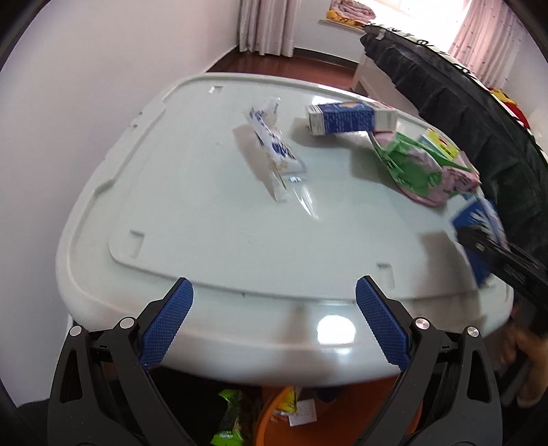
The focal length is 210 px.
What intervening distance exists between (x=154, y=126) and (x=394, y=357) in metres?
0.336

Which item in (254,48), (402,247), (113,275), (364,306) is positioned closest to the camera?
(364,306)

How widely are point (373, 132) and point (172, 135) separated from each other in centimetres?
25.7

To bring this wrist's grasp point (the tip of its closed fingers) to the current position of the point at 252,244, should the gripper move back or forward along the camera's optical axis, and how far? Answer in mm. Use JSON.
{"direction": "forward", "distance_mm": 40}

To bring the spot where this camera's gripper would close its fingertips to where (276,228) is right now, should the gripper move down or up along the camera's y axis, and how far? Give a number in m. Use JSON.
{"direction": "up", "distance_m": 0.031}

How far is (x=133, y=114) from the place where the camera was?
50.2cm

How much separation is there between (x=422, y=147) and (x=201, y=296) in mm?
283

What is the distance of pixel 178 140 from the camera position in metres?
0.224

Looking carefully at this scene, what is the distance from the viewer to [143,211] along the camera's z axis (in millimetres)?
171

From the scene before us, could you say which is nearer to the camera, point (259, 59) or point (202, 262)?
point (202, 262)

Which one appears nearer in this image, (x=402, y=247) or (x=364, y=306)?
(x=364, y=306)

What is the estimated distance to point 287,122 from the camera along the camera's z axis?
0.878 feet

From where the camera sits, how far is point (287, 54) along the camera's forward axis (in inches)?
55.65

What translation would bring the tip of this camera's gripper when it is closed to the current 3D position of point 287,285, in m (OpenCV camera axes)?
(0.009, 0.012, 0.026)

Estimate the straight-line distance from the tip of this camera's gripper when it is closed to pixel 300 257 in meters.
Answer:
0.046

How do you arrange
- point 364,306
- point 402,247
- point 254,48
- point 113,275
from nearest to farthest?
point 364,306
point 113,275
point 402,247
point 254,48

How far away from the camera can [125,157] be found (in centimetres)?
19.6

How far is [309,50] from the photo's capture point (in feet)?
4.807

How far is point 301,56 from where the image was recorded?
151.7 centimetres

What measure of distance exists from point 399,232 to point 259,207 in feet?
0.487

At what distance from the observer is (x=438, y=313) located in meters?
0.154

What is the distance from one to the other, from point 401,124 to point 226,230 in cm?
39.8

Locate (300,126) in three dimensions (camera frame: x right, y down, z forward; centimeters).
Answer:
(3.5, -13.4, 26.7)

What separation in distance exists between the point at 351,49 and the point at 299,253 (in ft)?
7.232

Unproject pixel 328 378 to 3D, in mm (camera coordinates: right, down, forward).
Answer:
(39, 115, 123)

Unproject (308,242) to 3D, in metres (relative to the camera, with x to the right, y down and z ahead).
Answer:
(0.028, 0.015, 0.179)

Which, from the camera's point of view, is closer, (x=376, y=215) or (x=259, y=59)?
(x=376, y=215)
